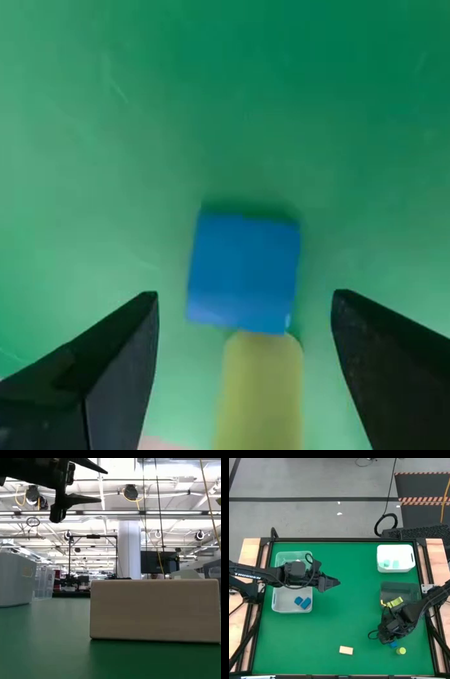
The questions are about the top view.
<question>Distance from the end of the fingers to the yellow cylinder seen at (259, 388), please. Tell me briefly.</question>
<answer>3.7 cm from the fingertips.</answer>
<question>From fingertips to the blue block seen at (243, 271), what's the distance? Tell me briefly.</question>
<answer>Around 1.3 cm to the blue block seen at (243, 271).</answer>
